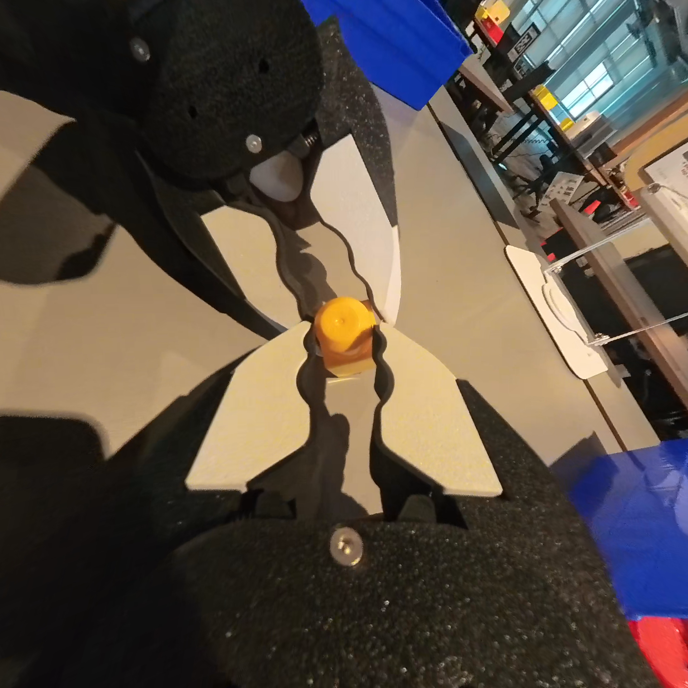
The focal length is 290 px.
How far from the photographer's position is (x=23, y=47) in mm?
139

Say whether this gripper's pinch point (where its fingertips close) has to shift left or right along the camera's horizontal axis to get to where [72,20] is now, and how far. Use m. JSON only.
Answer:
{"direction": "left", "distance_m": 0.108}

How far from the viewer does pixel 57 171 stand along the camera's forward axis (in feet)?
0.478

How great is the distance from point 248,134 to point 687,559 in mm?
264

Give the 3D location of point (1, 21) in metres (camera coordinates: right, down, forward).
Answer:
(-0.156, -0.147, 0.132)

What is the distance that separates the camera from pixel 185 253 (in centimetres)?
16.4

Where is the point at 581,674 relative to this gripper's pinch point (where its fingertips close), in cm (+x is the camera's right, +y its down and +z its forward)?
(3.1, 5.3, -10.6)

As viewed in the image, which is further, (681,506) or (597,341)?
(597,341)

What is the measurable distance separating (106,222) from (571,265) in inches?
79.01

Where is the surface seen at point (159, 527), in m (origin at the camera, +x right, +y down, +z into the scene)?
(-0.035, 0.034, 0.054)

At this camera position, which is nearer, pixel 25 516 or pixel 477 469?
pixel 477 469

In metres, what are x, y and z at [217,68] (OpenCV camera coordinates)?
(-0.044, -0.095, 0.100)

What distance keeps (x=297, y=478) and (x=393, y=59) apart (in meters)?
0.583

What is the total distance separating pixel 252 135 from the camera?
109 mm

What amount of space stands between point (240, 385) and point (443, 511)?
6.3cm

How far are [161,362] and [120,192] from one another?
102mm

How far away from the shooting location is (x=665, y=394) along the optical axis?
1.231 meters

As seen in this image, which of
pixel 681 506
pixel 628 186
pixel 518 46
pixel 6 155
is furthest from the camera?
pixel 518 46

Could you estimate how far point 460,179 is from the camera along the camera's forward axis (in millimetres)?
488

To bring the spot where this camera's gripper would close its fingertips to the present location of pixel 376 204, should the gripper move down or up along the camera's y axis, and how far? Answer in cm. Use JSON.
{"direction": "up", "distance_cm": 5.1}

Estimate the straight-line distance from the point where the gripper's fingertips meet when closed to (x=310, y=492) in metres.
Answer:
0.087

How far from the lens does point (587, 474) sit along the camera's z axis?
0.956ft

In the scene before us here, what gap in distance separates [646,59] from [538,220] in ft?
12.144

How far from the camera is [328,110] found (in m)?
0.111

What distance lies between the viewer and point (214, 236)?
0.425 feet

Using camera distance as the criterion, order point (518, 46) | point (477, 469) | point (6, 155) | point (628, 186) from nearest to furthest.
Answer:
point (477, 469) < point (6, 155) < point (628, 186) < point (518, 46)

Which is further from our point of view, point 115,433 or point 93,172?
point 93,172
